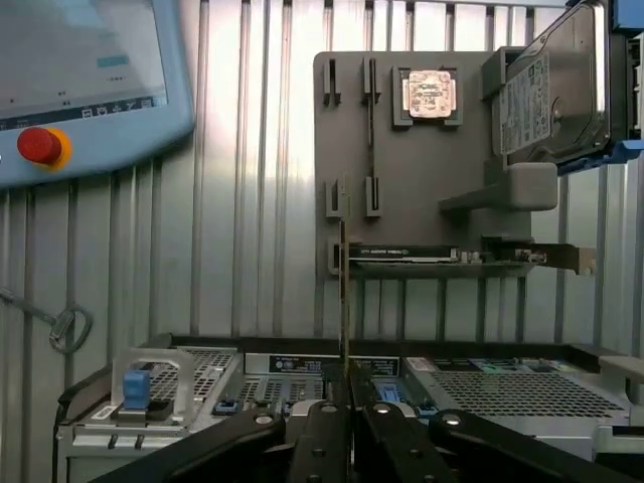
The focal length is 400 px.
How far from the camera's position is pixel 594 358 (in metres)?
0.339

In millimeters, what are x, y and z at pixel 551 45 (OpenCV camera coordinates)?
(164, -142, 277)

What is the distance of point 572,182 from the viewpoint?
38.8 centimetres

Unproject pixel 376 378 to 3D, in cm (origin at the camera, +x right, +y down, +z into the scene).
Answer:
(5.1, 12.0, 36.0)

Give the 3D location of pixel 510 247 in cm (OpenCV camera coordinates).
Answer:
(16.2, 0.0, 33.7)

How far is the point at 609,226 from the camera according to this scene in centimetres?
39.0

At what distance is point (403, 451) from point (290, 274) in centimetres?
30.1

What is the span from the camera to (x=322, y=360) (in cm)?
36.5

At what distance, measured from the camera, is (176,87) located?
34.2cm

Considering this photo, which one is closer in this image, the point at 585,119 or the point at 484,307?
the point at 585,119

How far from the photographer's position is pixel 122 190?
0.375 meters

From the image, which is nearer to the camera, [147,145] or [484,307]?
[147,145]

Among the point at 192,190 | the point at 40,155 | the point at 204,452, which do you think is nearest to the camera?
the point at 204,452

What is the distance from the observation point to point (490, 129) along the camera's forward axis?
37.7 centimetres

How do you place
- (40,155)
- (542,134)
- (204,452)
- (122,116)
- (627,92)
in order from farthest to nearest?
(122,116)
(40,155)
(542,134)
(627,92)
(204,452)

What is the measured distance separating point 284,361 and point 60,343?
0.214 m

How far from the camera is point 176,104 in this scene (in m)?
0.342

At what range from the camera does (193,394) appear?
0.262 meters

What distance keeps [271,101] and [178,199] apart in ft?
0.424

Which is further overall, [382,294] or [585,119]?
[382,294]

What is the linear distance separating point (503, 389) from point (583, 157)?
0.170m

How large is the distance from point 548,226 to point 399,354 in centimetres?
19.4
